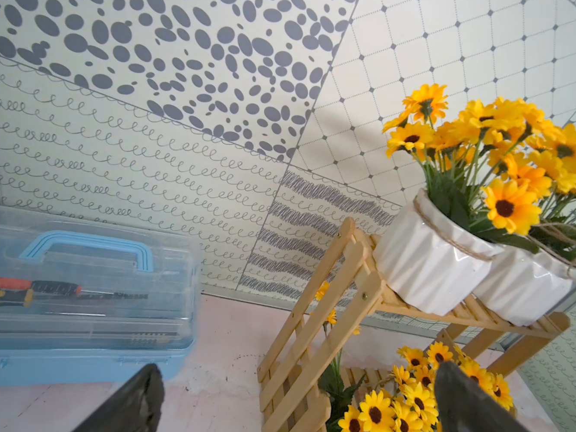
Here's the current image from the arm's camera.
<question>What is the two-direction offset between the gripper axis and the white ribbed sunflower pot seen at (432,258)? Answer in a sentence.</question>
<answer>The gripper should go 112 mm right and 52 mm down.</answer>
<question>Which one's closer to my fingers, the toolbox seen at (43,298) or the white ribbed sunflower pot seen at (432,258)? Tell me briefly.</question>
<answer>The white ribbed sunflower pot.</answer>
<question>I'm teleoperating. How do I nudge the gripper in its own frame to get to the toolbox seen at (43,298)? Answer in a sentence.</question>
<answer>Measured from the fingertips in the tool frame, the toolbox seen at (43,298) lies 283 mm left, 134 mm down and 185 mm forward.</answer>
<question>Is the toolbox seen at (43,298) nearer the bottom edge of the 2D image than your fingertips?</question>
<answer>No.</answer>
